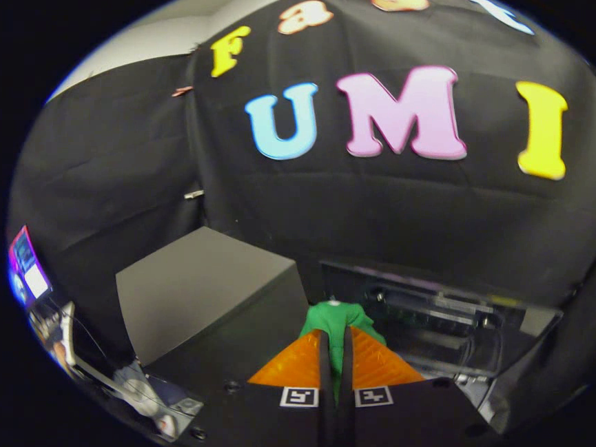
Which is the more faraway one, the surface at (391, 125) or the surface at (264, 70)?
the surface at (264, 70)
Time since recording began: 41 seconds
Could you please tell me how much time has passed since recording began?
41 seconds have passed since recording began.
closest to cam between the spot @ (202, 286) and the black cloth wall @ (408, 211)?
the spot @ (202, 286)
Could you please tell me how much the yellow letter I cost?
I'm sorry, but I can't tell its price from the photo.
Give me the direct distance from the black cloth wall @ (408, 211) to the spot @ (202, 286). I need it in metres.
around 0.582 metres
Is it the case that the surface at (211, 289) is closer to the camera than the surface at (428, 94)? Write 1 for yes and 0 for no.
1
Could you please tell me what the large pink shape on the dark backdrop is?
It is a large pink letter M.
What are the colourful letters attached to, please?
A black cloth backdrop.
